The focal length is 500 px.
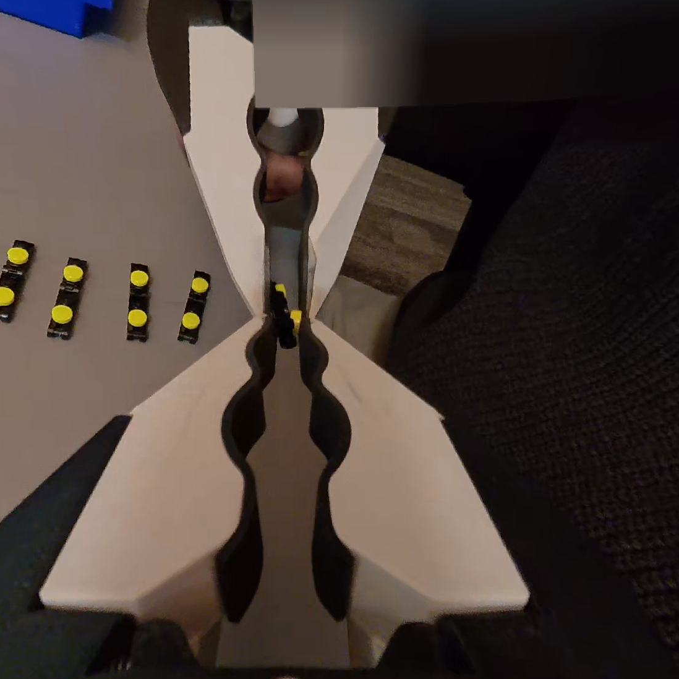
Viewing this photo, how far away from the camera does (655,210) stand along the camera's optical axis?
0.671 feet

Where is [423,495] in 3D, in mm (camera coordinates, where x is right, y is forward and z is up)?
(13, 79, -25)

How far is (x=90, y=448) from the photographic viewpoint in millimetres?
83

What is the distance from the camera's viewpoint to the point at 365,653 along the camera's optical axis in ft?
0.58

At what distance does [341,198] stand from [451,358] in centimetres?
10.1

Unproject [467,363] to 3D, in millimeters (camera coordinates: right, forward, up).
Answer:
(55, 225, -12)

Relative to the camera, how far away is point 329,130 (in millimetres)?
165

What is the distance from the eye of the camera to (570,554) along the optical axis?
7.2cm

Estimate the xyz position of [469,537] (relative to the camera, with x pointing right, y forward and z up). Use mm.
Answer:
(19, 73, -29)

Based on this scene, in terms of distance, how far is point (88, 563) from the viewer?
0.06 m

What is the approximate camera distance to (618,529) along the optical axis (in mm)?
153

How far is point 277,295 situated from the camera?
0.15 meters

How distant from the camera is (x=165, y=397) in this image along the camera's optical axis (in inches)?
3.82
